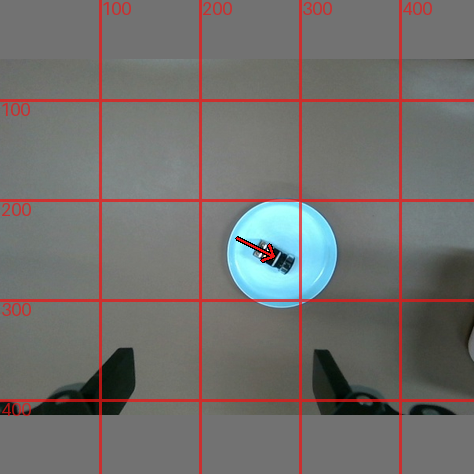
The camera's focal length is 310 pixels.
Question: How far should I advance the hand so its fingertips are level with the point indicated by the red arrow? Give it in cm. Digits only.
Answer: 33.9

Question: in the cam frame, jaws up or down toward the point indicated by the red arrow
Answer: up

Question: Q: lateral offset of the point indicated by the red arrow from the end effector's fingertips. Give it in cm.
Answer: right by 6.0

